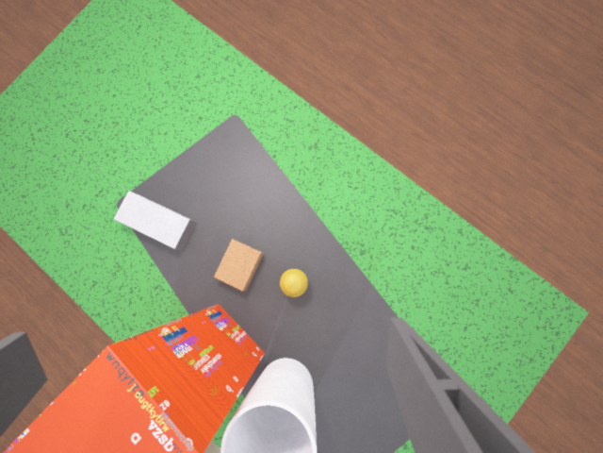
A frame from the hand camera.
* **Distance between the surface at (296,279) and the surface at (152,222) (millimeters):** 250
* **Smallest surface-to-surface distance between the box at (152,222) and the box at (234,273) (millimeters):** 75
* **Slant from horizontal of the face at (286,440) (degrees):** 87
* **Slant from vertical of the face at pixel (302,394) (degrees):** 2
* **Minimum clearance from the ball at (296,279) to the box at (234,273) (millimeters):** 45
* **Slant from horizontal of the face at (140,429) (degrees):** 0
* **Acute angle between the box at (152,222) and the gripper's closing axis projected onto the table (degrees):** 27
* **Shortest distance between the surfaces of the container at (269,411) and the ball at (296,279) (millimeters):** 95
